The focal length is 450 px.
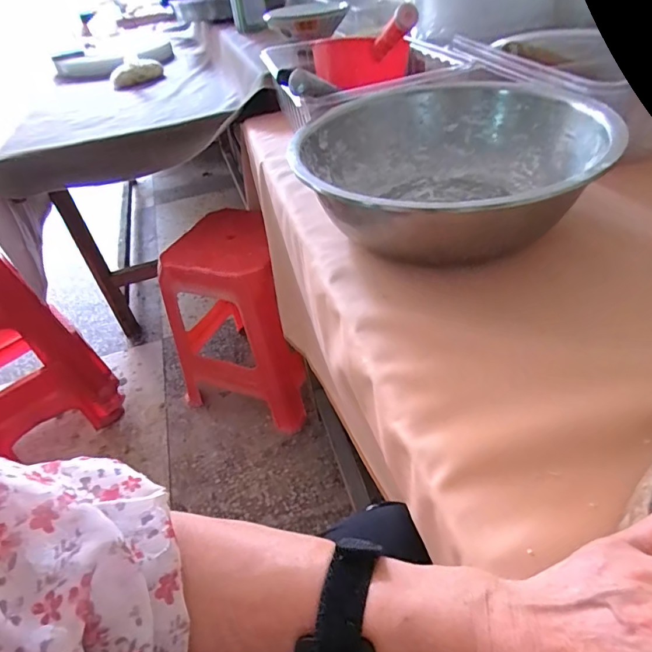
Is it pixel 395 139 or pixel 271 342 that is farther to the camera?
pixel 271 342

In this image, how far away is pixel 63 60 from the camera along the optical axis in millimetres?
1500

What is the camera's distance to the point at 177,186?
252.1 cm

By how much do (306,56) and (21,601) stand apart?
0.99 m

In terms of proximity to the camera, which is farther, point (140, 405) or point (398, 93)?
point (140, 405)

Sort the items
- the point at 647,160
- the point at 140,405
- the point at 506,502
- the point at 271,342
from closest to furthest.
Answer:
1. the point at 506,502
2. the point at 647,160
3. the point at 271,342
4. the point at 140,405

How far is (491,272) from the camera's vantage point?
0.46m

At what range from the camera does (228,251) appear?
103.3 centimetres

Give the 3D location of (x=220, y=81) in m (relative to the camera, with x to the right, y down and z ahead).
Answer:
(-0.283, -0.658, 1.207)

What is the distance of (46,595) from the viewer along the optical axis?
17.4 cm

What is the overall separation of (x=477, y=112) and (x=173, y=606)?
0.64 metres

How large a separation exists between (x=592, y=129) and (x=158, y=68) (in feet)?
4.42

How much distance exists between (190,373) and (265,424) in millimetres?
271

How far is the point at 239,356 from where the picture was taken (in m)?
1.44

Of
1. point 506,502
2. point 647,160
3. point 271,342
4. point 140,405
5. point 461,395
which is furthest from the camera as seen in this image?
point 140,405

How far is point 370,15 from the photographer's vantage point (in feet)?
3.50

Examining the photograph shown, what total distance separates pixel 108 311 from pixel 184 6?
106.6 centimetres

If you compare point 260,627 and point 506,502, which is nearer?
point 260,627

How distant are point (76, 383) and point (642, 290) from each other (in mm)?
1247

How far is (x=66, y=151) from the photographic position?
977mm

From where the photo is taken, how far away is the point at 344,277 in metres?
0.49

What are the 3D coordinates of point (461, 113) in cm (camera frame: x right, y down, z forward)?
(18.5, -29.1, 61.4)

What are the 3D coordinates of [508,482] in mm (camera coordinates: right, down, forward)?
(121, 104, 297)
